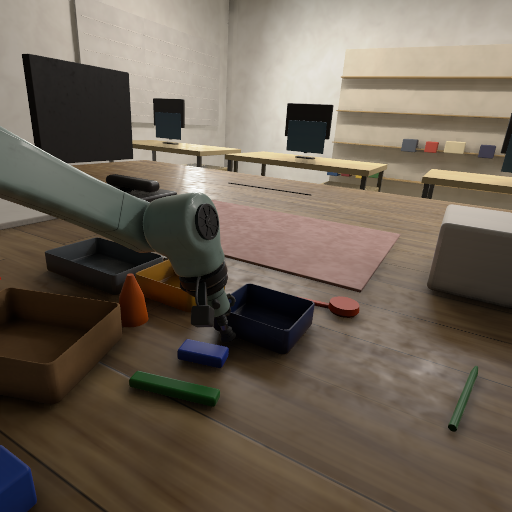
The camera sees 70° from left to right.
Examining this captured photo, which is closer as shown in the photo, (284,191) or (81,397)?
(81,397)

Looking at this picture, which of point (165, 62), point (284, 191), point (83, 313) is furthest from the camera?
point (165, 62)

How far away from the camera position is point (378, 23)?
18.738ft

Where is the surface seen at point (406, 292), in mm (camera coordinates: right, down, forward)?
(336, 81, 812)

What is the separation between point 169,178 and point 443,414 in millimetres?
1928

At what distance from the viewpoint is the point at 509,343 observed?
63.6 centimetres

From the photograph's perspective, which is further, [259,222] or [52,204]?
[259,222]

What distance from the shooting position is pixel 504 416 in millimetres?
468

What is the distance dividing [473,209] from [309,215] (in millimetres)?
627

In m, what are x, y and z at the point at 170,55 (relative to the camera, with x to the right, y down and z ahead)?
(-1.345, -3.155, 5.722)

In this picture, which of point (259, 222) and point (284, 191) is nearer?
point (259, 222)

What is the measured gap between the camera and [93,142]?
8.495ft

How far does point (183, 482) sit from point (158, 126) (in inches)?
172.74

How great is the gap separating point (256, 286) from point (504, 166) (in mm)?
2882

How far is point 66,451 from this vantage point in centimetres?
38.0

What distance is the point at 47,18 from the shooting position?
4109mm

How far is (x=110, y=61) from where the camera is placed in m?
4.834

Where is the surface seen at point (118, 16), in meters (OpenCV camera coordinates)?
(-1.812, -3.157, 4.793)

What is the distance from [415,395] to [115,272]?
0.635 metres

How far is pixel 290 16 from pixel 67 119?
5432mm

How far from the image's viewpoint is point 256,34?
6.693m

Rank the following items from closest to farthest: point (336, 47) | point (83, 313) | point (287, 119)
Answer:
point (83, 313) < point (287, 119) < point (336, 47)

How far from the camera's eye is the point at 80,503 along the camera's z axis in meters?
0.331
